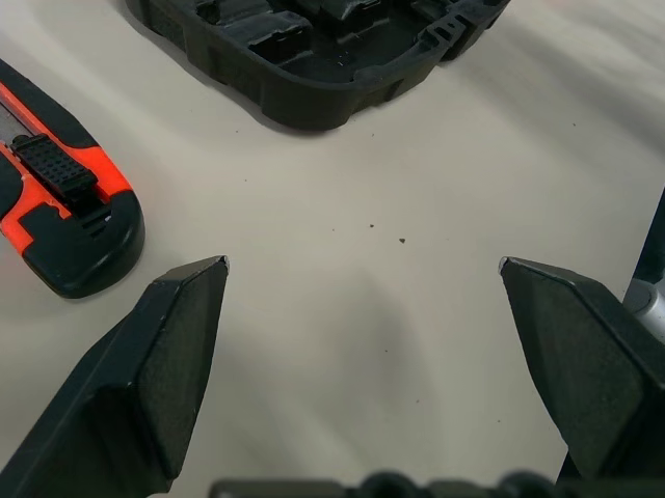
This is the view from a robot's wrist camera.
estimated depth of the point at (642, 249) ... 7.6 inches.
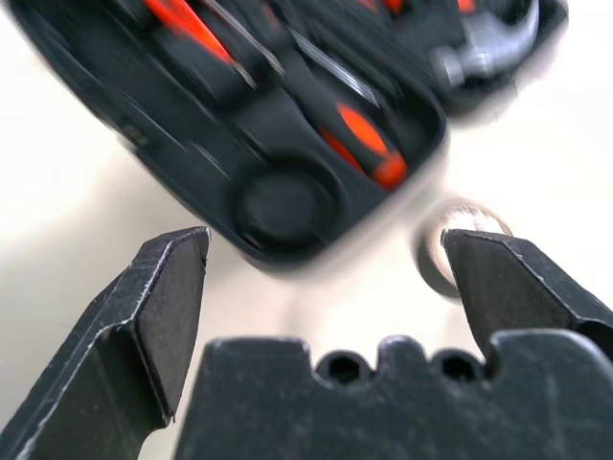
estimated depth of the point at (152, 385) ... 2.5 inches.
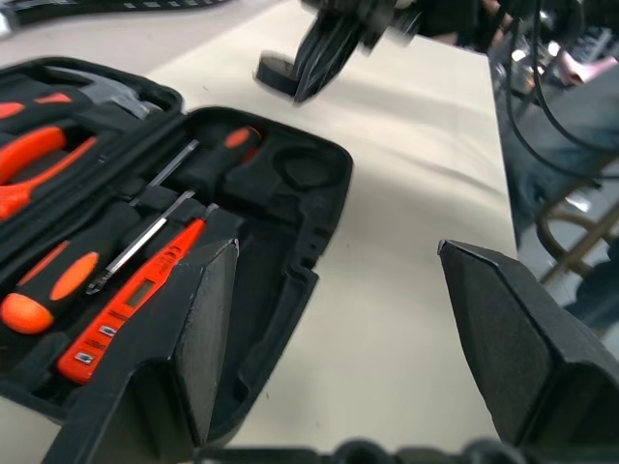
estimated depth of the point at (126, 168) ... 8.7 inches.
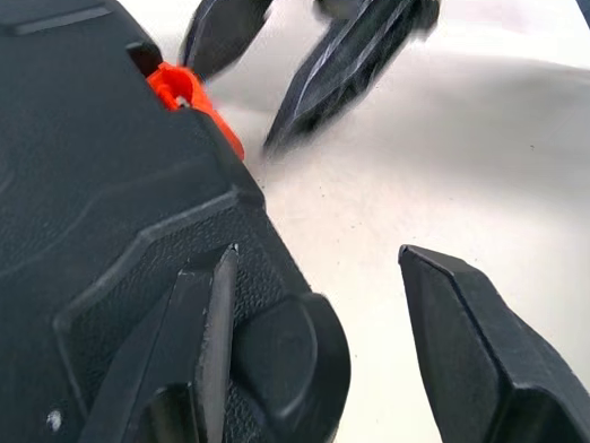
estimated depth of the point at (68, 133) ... 4.9 inches.
